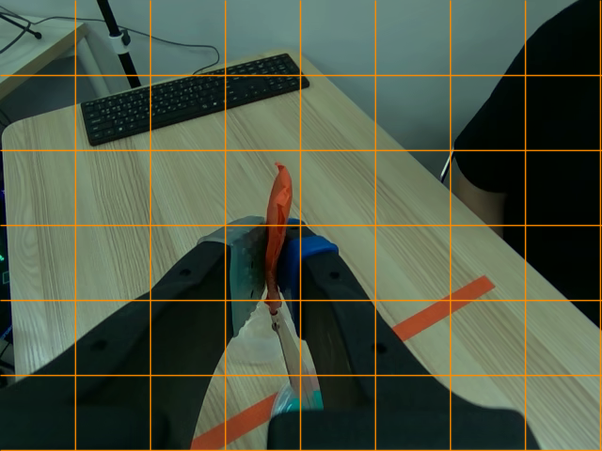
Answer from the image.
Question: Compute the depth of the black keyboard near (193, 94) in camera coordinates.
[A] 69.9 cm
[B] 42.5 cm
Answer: A

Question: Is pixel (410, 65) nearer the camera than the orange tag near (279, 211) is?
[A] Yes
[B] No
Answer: B

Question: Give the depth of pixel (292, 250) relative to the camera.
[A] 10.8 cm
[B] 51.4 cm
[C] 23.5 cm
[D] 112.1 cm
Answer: A

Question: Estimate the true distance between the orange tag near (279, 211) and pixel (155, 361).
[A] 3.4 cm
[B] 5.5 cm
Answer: B

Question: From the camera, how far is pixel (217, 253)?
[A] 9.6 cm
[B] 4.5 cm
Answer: A

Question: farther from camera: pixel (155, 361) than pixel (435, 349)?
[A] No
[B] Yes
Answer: A

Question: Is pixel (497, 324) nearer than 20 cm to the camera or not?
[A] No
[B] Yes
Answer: A

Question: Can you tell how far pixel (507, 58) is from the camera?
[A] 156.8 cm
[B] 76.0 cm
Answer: B

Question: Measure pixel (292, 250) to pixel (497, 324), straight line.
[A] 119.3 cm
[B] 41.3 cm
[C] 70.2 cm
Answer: B

